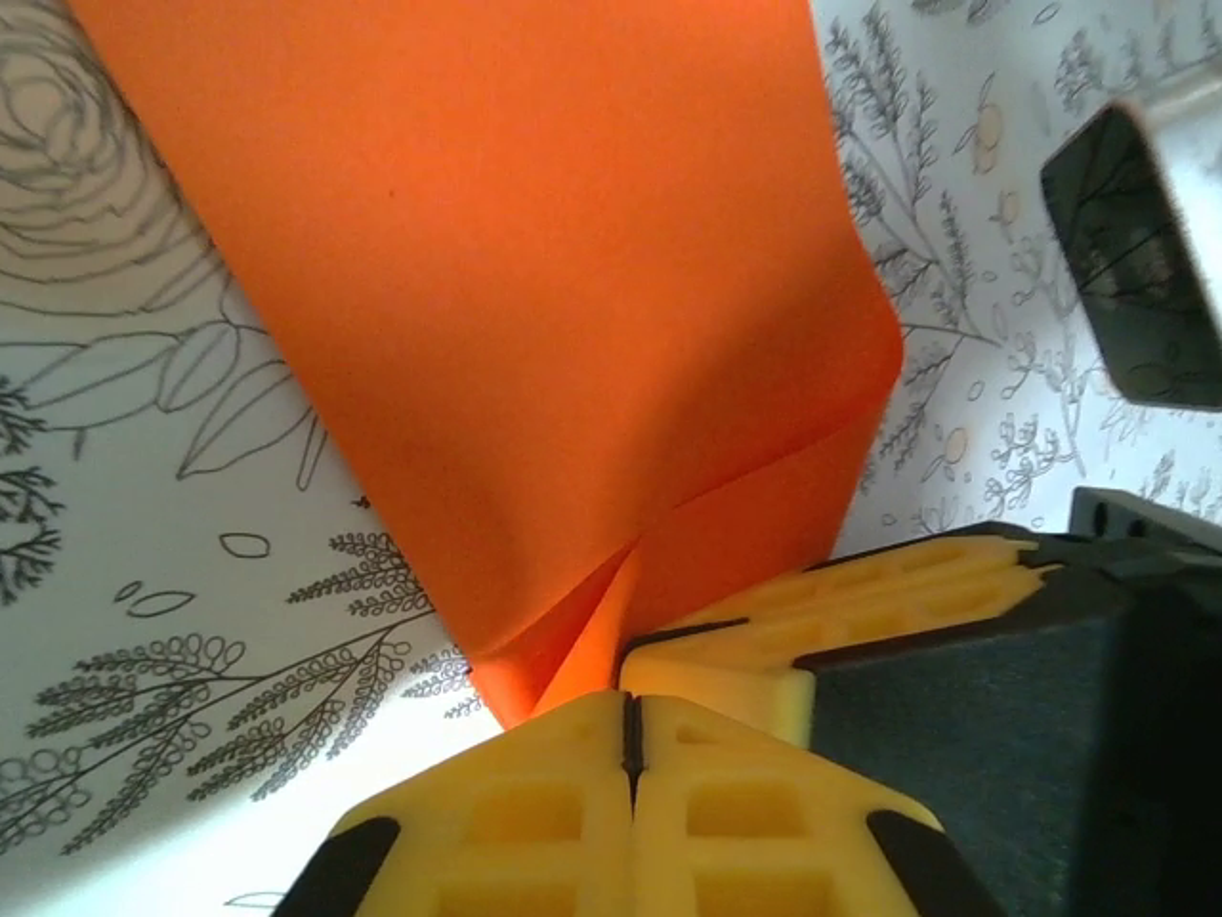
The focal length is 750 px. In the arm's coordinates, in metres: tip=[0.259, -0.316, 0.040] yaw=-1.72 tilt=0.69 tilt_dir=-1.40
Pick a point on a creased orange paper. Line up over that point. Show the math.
Creased orange paper: at (537, 237)
Where the gripper would land: (537, 662)
Error right in the picture ≈ 0.002 m
Error up in the picture ≈ 0.061 m
Picture right, in the arm's axes = (cos(yaw), sin(yaw)) = (cos(-1.72), sin(-1.72)) = (-0.149, -0.989)
Picture up, in the arm's axes = (-sin(yaw), cos(yaw)) = (0.989, -0.149)
Move = error right × picture right + error up × picture up = 0.002 × (-0.149, -0.989) + 0.061 × (0.989, -0.149) = (0.060, -0.011) m
Goal = tip + move = (0.259, -0.316) + (0.060, -0.011) = (0.319, -0.327) m
Length of the move = √(0.060² + (-0.011)²) = 0.061 m
Already lined up (within 0.02 m)? 0.061 ≥ 0.02, so no
